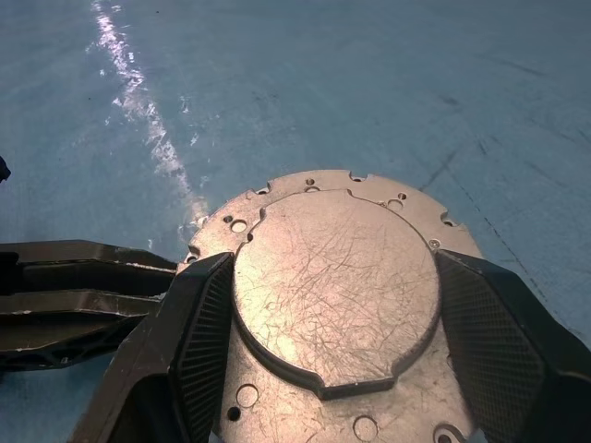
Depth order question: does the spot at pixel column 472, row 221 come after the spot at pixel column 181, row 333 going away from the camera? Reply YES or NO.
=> YES
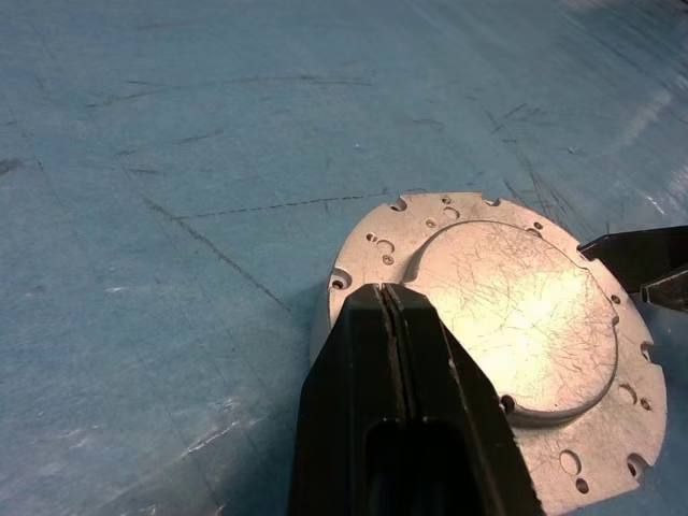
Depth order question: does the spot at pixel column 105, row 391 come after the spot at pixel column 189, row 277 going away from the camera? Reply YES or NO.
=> NO
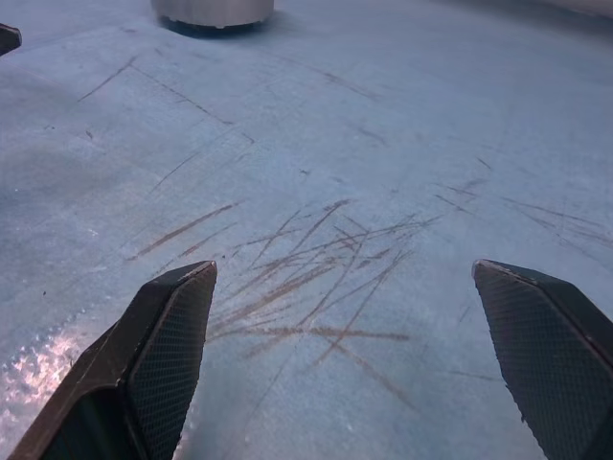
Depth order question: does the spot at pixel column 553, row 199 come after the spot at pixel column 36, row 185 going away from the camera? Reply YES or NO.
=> YES
